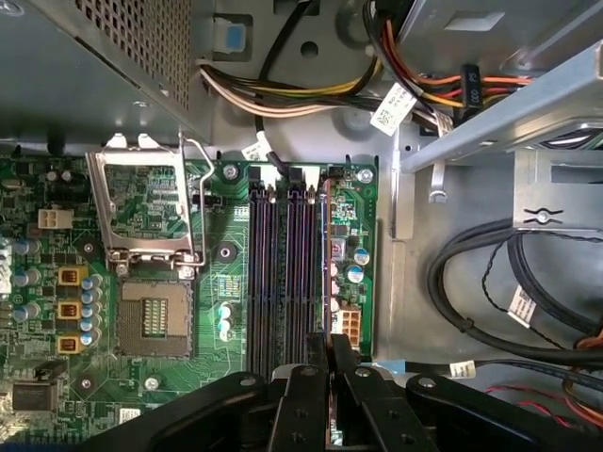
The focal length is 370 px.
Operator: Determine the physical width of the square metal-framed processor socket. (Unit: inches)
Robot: 1.6 inches
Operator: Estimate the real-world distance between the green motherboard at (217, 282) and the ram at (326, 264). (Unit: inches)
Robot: 2.4 inches
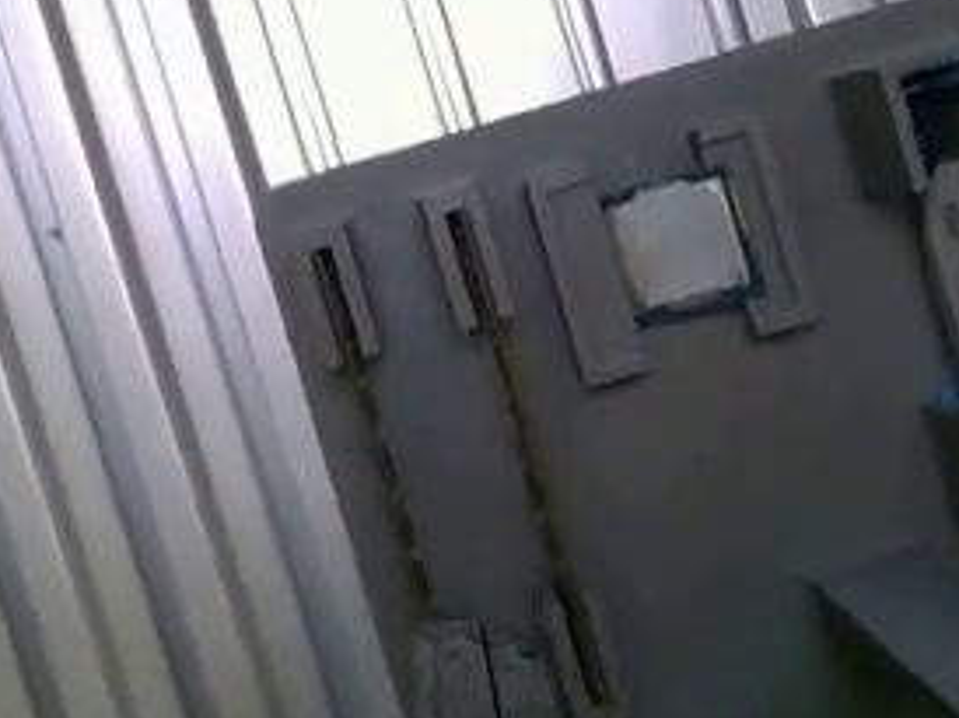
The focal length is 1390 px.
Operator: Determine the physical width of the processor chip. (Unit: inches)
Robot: 1.3 inches
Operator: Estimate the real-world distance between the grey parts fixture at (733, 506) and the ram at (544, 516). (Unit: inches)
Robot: 2.0 inches
